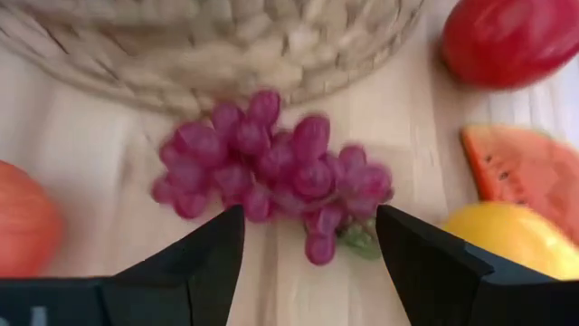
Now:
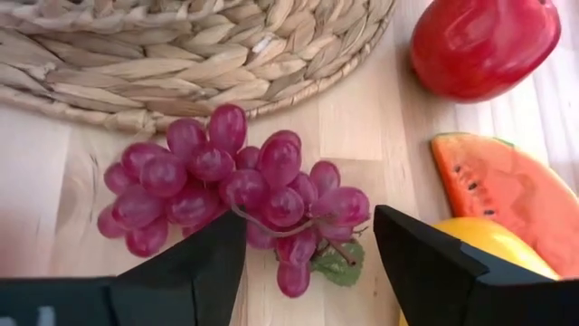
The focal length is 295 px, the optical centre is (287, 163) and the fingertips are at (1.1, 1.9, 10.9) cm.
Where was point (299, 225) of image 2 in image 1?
[325, 197]
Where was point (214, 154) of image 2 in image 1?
[252, 132]
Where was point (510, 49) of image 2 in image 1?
[546, 36]
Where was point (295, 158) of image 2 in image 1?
[323, 138]
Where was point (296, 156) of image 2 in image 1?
[324, 135]
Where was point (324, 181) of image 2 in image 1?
[351, 159]
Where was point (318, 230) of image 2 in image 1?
[344, 204]
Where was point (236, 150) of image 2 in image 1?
[271, 130]
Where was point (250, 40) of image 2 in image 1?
[286, 32]
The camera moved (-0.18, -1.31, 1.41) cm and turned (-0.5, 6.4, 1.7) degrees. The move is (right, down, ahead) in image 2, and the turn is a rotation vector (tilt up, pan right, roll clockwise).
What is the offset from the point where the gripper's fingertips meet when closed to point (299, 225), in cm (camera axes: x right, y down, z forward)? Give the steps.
Same point in image 1: (325, 197)
Lens distortion: small
With the camera's turn undone = (325, 197) rotated by (0.5, -6.4, -1.7) degrees = (293, 193)
Shift in y = 193 - 225 = -32 px
Pixels from centre = 193 - 163 = 30 px
Depth = (focal length * move down - pixels from centre * move ahead) / shift = (295 * (-1.31) - 30 * 1.41) / (-32) = (-386.45 - 42.3) / (-32) = -428.75 / (-32) = 13.4 cm
Right of the camera = (x - centre x) * depth / focal length = (299 - 287) * 13.4 / 295 = 0.5 cm
Down from the camera = (y - centre y) * depth / focal length = (225 - 163) * 13.4 / 295 = 2.8 cm
From the fingertips = (right, down, depth) - fingertips = (0.5, 2.8, 13.4) - (1.1, 1.9, 10.9) = (-0.6, 0.9, 2.5) cm
If I closed now, would that point be between the fingertips? no
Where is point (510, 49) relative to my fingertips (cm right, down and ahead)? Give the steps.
Same point in image 1: (546, 36)
Lens distortion: small
With the camera's turn undone = (546, 36) rotated by (0.5, -6.4, -1.7) degrees = (490, 37)
Shift in x = 490 - 510 = -20 px
Pixels from centre = 490 - 287 = 203 px
Depth = (focal length * move right - pixels from centre * move ahead) / shift = (295 * (-0.18) - 203 * 1.41) / (-20) = (-53.1 - 286.23) / (-20) = -339.33 / (-20) = 17.0 cm
Right of the camera ≈ 13.1 cm
Down from the camera ≈ -6.6 cm
From the fingertips = (right, down, depth) - fingertips = (13.1, -6.6, 17.0) - (1.1, 1.9, 10.9) = (12.0, -8.5, 6.1) cm
If I closed now, would that point be between the fingertips? no
